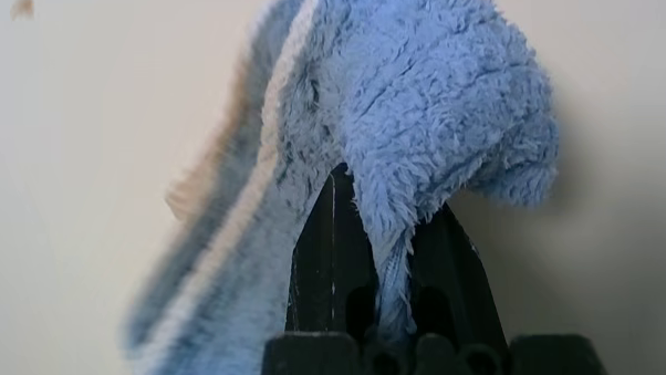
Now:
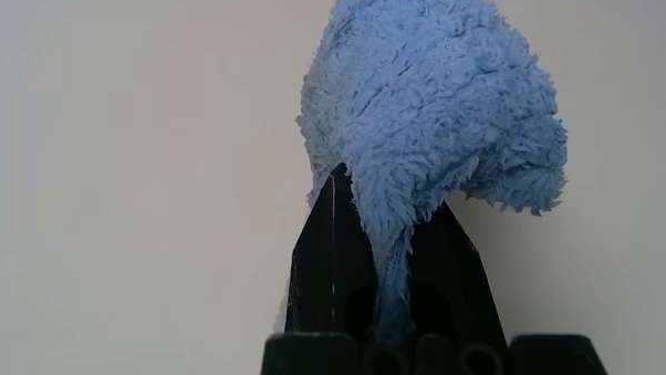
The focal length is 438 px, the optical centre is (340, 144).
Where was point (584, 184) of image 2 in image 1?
out of view
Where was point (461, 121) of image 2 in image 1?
moved
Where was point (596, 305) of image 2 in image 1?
out of view
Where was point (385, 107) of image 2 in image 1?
moved
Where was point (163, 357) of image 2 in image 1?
hidden
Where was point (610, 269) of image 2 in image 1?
out of view
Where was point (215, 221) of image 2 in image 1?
hidden
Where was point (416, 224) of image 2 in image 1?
on the gripper
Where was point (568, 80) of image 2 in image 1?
out of view
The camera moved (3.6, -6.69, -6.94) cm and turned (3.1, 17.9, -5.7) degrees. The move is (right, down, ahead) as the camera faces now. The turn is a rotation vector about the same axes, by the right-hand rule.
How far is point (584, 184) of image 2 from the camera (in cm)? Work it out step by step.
Same point in image 1: out of view, so can't triangulate
Depth by eye ≈ 27.6 cm
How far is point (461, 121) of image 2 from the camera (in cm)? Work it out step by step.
Same point in image 1: it moved, so can't triangulate
Depth by eye ≈ 9.1 cm
